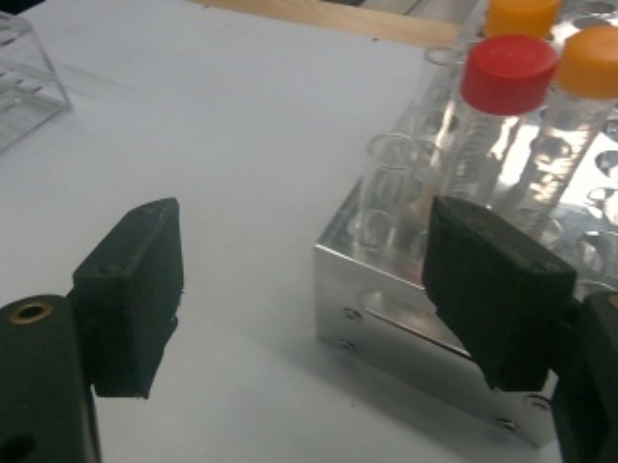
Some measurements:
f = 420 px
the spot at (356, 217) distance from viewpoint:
15.6 centimeters
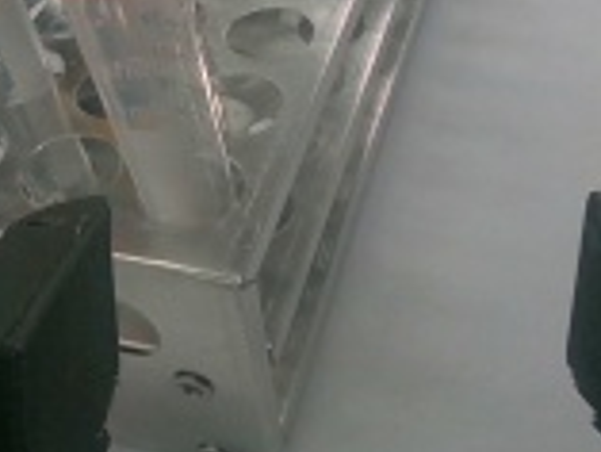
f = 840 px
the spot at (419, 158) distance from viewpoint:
25.6 centimeters
